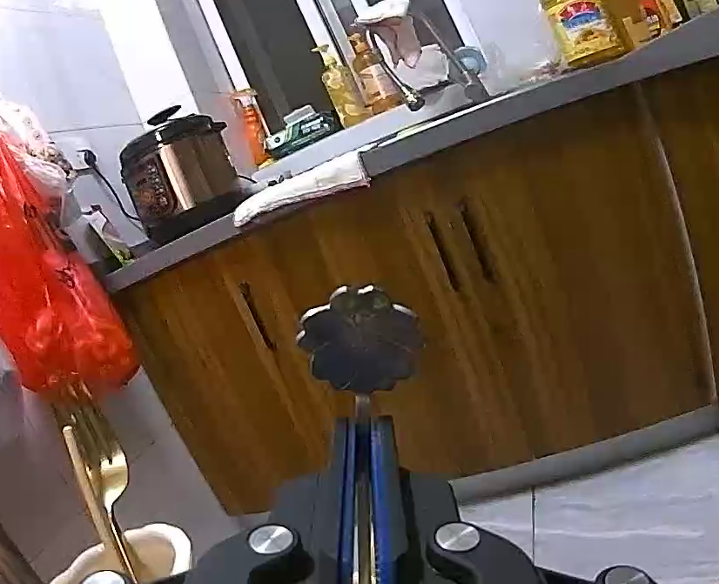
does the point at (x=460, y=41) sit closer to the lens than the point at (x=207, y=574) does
No.

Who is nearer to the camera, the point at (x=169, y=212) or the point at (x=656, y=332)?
The point at (x=656, y=332).

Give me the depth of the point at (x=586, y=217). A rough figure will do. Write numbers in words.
Eighty-seven centimetres.

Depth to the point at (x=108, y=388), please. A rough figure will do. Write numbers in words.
Ninety-six centimetres.

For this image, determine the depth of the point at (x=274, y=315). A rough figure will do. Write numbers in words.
One hundred eight centimetres.

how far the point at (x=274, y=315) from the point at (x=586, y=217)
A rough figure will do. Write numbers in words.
Sixty-three centimetres.

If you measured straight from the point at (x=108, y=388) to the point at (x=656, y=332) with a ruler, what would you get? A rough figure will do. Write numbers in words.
One hundred six centimetres.

